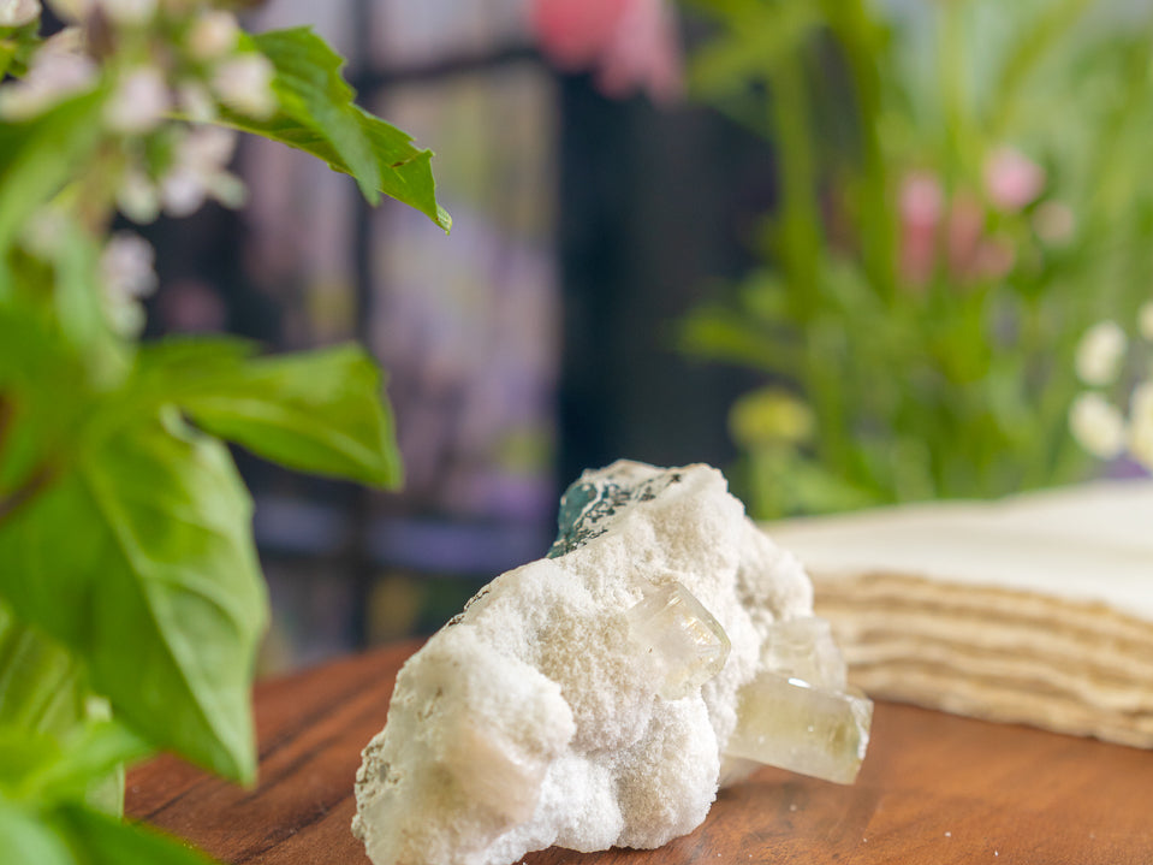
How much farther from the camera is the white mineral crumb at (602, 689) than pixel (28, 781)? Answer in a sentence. It's 1.7 in deeper.
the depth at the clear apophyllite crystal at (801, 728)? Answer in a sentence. It's 9.2 in away.
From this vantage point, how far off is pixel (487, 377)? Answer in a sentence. That's 21.0 in.
